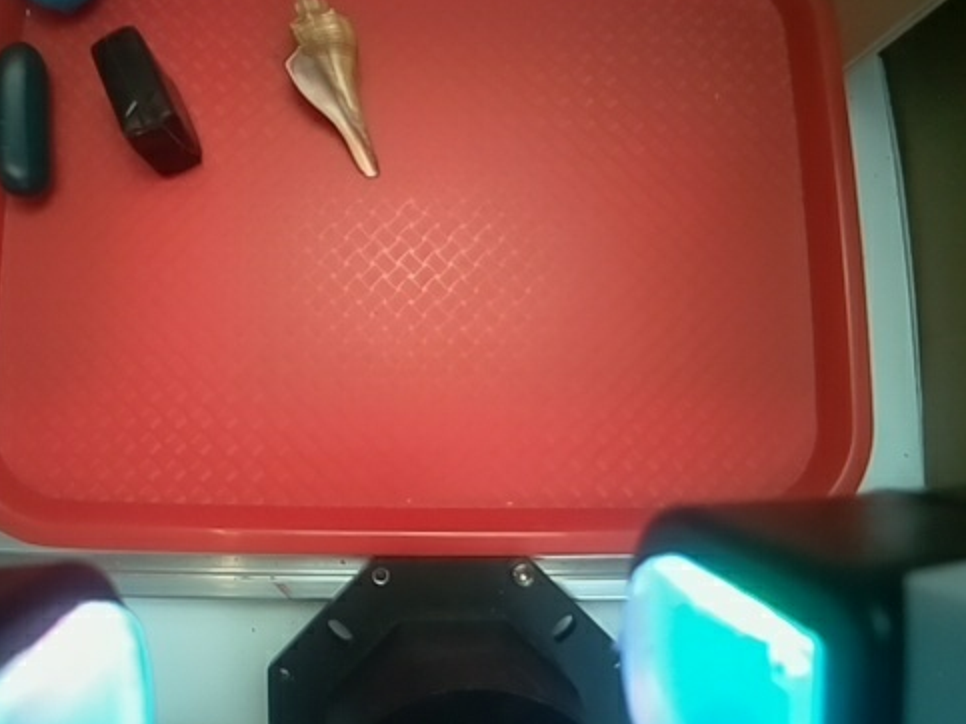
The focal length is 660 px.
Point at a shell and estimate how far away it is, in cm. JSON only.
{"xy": [333, 81], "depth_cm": 28.3}
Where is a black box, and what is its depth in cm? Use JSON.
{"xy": [145, 101], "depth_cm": 25.8}
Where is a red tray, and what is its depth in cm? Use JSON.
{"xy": [405, 405], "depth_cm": 29.1}
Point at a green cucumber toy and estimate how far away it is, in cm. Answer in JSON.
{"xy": [23, 119], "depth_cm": 27.8}
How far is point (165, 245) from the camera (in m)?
0.295
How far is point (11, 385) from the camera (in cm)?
28.8
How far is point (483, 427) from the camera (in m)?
0.290
